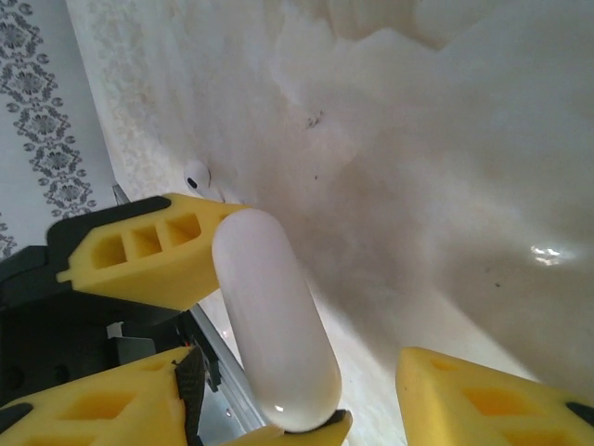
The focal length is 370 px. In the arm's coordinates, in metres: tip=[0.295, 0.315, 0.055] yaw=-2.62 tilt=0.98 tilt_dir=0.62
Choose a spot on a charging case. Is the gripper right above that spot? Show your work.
Charging case: at (275, 316)
Going straight down, the gripper lands at: (299, 364)
Gap right in the picture ~ -0.005 m
Gap up in the picture ~ 0.014 m
Picture right, in the arm's axes = (cos(yaw), sin(yaw)) = (cos(-2.62), sin(-2.62)) = (-0.867, -0.498)
Picture up, in the arm's axes = (-sin(yaw), cos(yaw)) = (0.498, -0.867)
Move = gap right * picture right + gap up * picture up = -0.005 * (-0.867, -0.498) + 0.014 * (0.498, -0.867) = (0.011, -0.010) m
Target = tip + move = (0.295, 0.315) + (0.011, -0.010) = (0.306, 0.305) m
Distance to move = sqrt(0.011**2 + (-0.010)**2) = 0.015 m
Lined up (within 0.02 m)? 0.015 < 0.02, so yes
